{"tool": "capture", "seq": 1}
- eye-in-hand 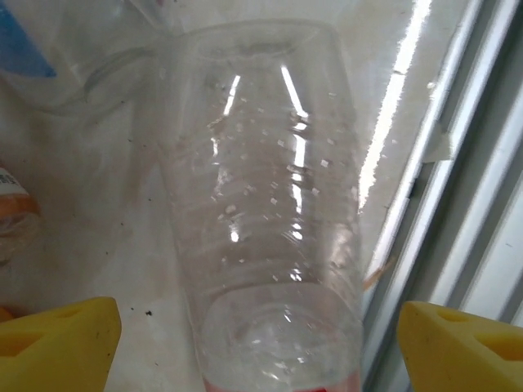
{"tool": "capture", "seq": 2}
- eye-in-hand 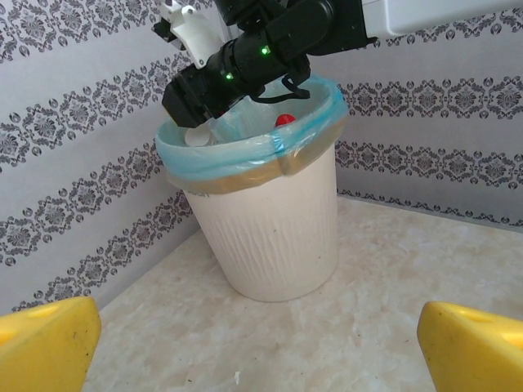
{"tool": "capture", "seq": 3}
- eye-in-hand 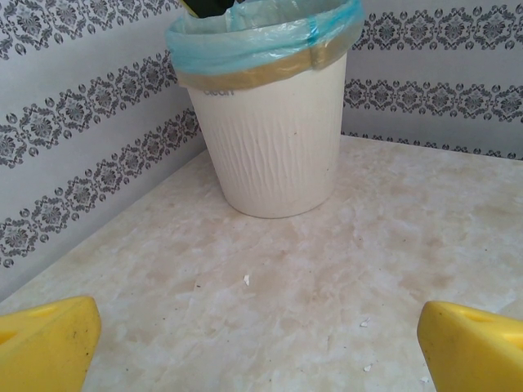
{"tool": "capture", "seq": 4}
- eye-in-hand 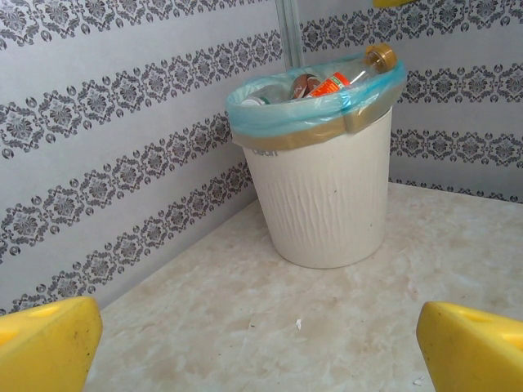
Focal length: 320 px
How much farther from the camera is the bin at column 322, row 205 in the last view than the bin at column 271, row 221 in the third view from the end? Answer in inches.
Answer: 2.6 inches
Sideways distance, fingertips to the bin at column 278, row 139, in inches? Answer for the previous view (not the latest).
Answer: 1.1 inches right
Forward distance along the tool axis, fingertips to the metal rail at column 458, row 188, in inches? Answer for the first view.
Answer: approximately 2.6 inches
